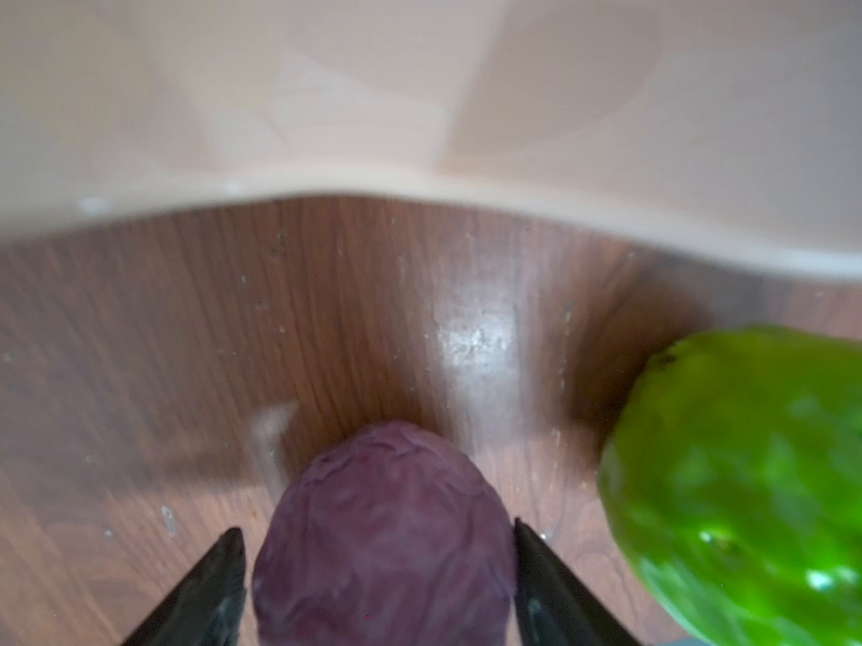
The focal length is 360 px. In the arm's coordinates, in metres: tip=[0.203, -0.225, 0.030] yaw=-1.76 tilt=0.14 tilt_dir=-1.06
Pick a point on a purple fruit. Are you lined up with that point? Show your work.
Purple fruit: at (386, 563)
Spot straight below the gripper: (369, 476)
Error right in the image ~ 0.000 m
Error up in the image ~ 0.017 m (as if seen from straight overhead; perspective puts the point's pixel below the landing spot)
Image right, in the arm's axes = (cos(yaw), sin(yaw)) = (cos(-1.76), sin(-1.76)) = (-0.188, -0.982)
Image up, in the arm's axes = (-sin(yaw), cos(yaw)) = (0.982, -0.188)
Move = error right * image right + error up * image up = 0.000 * (-0.188, -0.982) + 0.017 * (0.982, -0.188) = (0.017, -0.003) m
Target = tip + move = (0.203, -0.225) + (0.017, -0.003) = (0.220, -0.228) m
Length of the move = sqrt(0.017**2 + (-0.003)**2) = 0.017 m
Lined up (within 0.02 m)? 0.017 < 0.02, so yes
